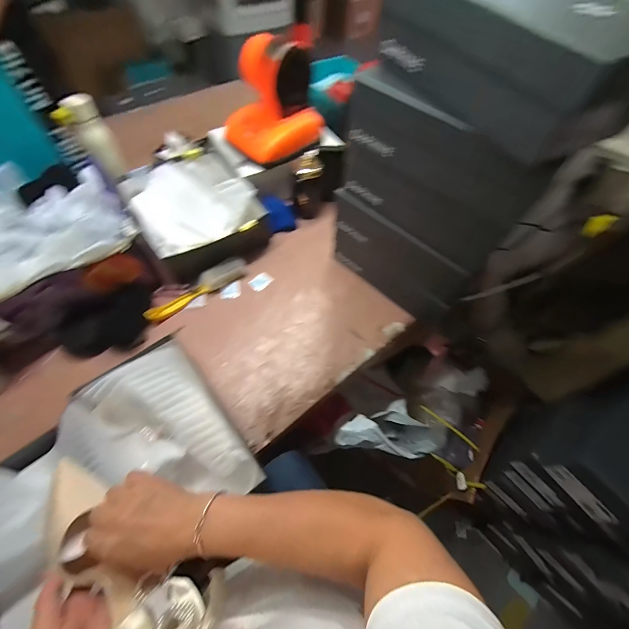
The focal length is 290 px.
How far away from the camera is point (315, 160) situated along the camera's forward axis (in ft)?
2.347

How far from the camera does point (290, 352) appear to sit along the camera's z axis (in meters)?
0.611

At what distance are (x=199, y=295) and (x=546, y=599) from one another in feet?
4.490

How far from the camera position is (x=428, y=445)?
716mm

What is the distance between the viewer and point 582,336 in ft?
1.992

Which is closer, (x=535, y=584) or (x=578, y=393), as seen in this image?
(x=578, y=393)

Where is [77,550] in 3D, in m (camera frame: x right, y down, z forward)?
(-0.244, 0.242, 0.303)

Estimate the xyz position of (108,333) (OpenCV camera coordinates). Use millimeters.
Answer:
(-425, 40, 606)

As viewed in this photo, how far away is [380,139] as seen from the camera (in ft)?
1.503

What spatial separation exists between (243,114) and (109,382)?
644mm

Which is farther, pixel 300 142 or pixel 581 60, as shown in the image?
pixel 300 142

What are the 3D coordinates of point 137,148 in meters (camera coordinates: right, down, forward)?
(-0.616, -0.578, 1.023)

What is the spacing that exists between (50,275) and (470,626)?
687 mm

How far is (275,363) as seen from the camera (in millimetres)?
597

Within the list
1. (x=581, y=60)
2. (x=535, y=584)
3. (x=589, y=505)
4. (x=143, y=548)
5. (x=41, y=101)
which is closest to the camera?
(x=581, y=60)

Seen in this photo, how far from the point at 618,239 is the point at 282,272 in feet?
2.161

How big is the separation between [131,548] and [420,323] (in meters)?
0.617

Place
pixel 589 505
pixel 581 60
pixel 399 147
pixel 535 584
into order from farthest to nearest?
pixel 535 584, pixel 589 505, pixel 399 147, pixel 581 60

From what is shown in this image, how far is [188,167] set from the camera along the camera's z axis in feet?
2.486

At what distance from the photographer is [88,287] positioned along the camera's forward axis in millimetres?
557

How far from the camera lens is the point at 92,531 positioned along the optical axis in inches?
11.58

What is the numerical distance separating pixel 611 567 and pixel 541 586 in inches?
23.52

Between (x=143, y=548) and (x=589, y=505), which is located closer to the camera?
(x=143, y=548)
